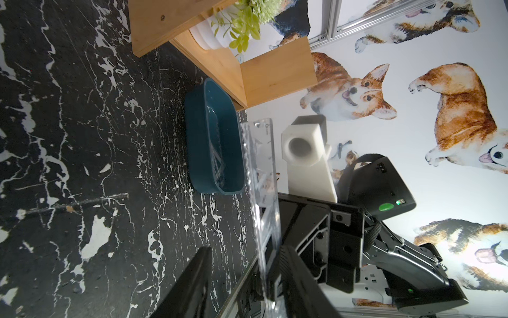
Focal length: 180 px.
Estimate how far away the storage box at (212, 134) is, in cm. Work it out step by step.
Real size ≈ 23.2 cm
Opposite edges: (209, 77), (217, 192)
Size in pixels = √((217 − 209)² + (192 − 77)²) = 115 px
Depth = focal length × real size ÷ size in pixels = 180 × 23.2 ÷ 115 = 36.3 cm
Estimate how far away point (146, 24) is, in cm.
28.2
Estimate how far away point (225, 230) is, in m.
0.454
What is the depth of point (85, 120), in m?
0.209
